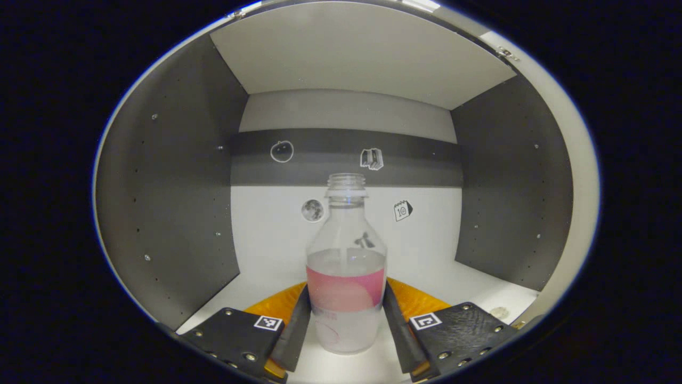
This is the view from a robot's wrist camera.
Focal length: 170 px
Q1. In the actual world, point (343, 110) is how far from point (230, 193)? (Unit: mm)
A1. From point (343, 110) to point (230, 193) it is 295 mm.

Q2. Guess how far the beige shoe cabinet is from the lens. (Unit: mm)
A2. I don't see the beige shoe cabinet anywhere in the frame.

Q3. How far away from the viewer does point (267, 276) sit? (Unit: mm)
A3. The distance from the camera to point (267, 276) is 288 mm.

